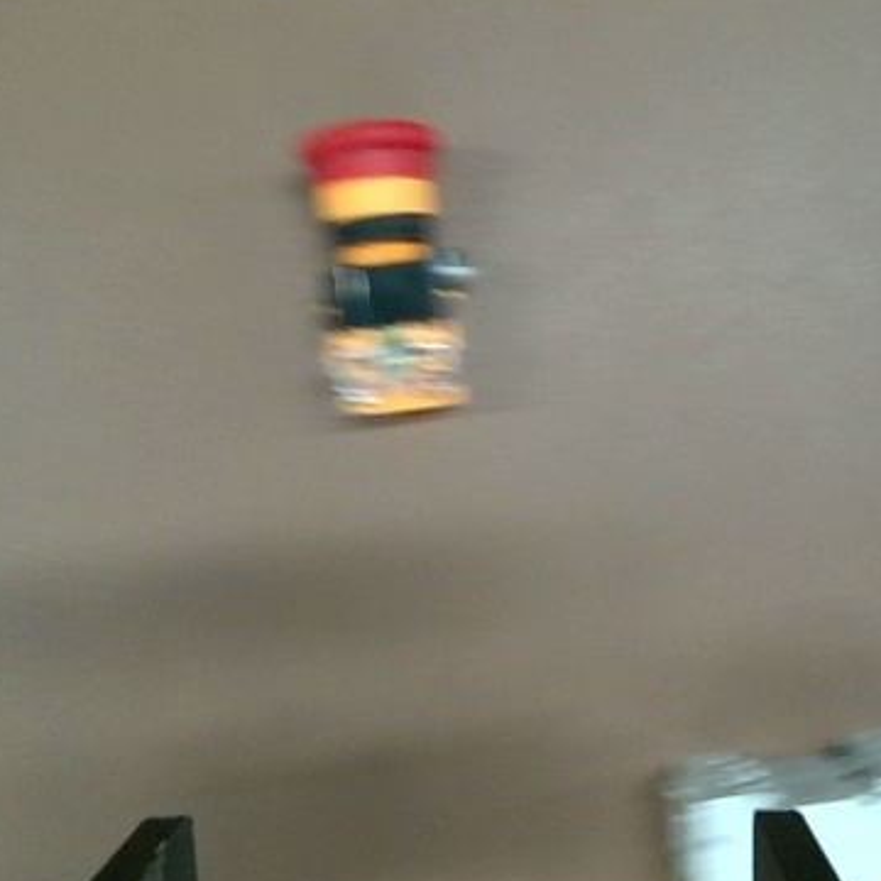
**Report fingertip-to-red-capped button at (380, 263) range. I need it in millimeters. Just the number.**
152

